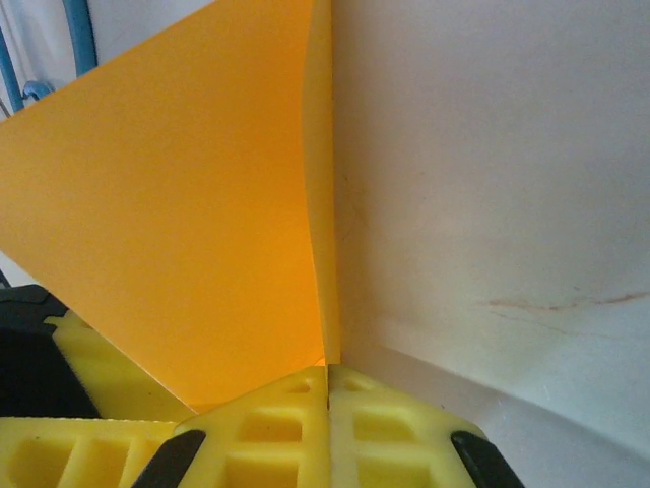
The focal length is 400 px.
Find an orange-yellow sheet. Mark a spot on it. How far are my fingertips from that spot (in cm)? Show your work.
Where the fingertips would meet: pixel (328, 386), depth: about 9.4 cm
Orange-yellow sheet: pixel (154, 203), depth: about 9.8 cm
Forward = object depth - fingertip depth = 9.8 - 9.4 = 0.4 cm
Right of the fingertips: about -4.3 cm
Down from the fingertips: about -4.4 cm
Straight-line distance = sqrt(forward^2 + right^2 + down^2) = sqrt(0.4^2 + (-4.3)^2 + (-4.4)^2) = 6.2 cm
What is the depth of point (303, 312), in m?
0.109
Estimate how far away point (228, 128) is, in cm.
9.4
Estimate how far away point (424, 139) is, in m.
0.082
